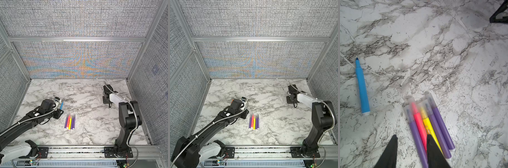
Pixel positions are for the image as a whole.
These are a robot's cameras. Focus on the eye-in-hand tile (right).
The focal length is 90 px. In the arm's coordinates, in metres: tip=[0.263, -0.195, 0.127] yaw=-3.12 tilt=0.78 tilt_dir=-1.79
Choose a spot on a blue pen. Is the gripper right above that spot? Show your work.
Blue pen: at (362, 87)
Spot straight below the gripper: (398, 125)
Gap right in the picture ~ -0.080 m
Gap up in the picture ~ 0.074 m
Picture right, in the arm's axes = (cos(yaw), sin(yaw)) = (cos(-3.12), sin(-3.12)) = (-1.000, -0.022)
Picture up, in the arm's axes = (-sin(yaw), cos(yaw)) = (0.022, -1.000)
Move = gap right * picture right + gap up * picture up = -0.080 * (-1.000, -0.022) + 0.074 * (0.022, -1.000) = (0.082, -0.072) m
Goal = tip + move = (0.263, -0.195) + (0.082, -0.072) = (0.345, -0.267) m
Length of the move = sqrt(0.082**2 + (-0.072)**2) = 0.109 m
Lined up (within 0.02 m)? 0.109 >= 0.02, so no
